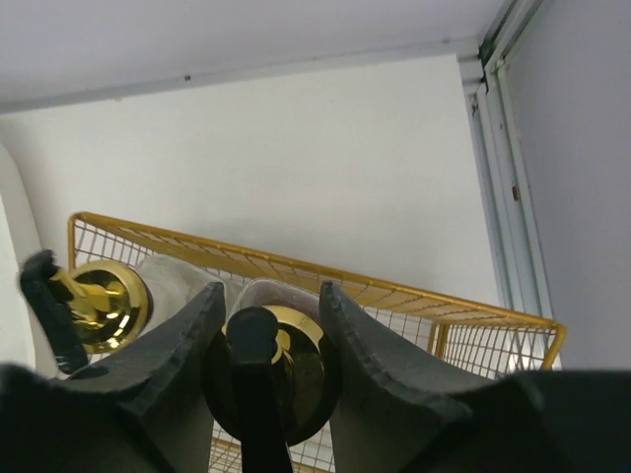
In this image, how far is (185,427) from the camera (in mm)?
77

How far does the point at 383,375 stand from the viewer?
0.238 feet

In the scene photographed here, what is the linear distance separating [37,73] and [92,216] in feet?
1.207

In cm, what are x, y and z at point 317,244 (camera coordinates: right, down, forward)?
(0.1, 0.9, 45.8)

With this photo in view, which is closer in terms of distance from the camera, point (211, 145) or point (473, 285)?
point (473, 285)

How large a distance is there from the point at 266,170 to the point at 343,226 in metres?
0.107

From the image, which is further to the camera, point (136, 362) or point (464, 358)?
point (464, 358)

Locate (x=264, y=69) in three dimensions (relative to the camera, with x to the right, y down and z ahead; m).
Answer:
(-0.062, -0.200, 0.506)

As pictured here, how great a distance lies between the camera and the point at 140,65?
0.484 meters

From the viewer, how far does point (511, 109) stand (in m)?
0.515

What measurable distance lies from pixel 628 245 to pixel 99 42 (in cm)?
53.4

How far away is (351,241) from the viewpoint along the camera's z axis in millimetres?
458

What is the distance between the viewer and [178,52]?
0.470 metres

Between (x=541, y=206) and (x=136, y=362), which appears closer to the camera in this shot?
(x=136, y=362)

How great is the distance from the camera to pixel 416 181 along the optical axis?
470mm

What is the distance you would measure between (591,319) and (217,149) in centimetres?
41.8

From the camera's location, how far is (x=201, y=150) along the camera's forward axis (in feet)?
1.595
